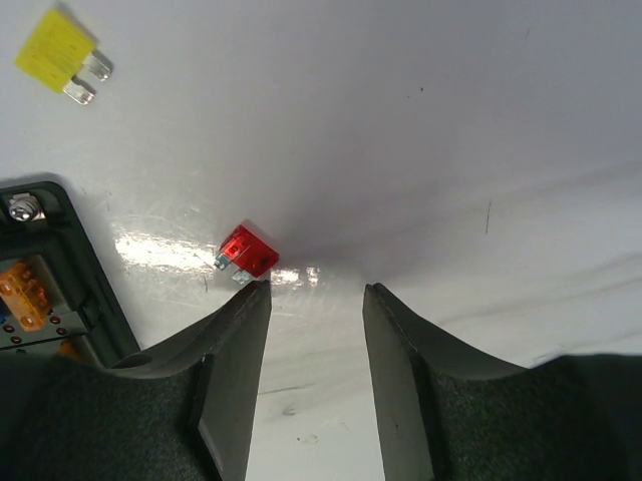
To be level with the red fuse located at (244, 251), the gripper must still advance 7 millimetres.
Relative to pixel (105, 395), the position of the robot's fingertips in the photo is higher.
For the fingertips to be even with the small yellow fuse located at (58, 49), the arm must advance 30 millimetres.
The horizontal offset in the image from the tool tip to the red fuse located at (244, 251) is 23 millimetres left.
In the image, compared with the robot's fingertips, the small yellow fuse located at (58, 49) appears higher.
